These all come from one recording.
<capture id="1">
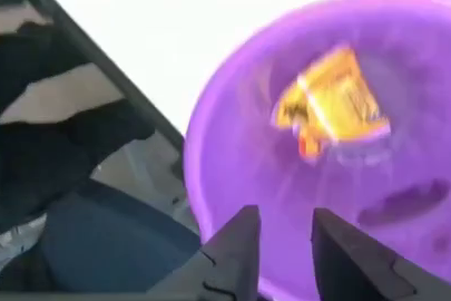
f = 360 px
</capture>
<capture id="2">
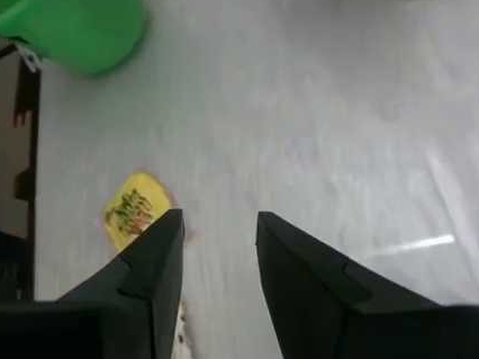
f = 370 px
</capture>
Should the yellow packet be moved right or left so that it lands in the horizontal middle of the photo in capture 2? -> Right
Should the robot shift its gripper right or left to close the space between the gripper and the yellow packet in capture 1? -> Right
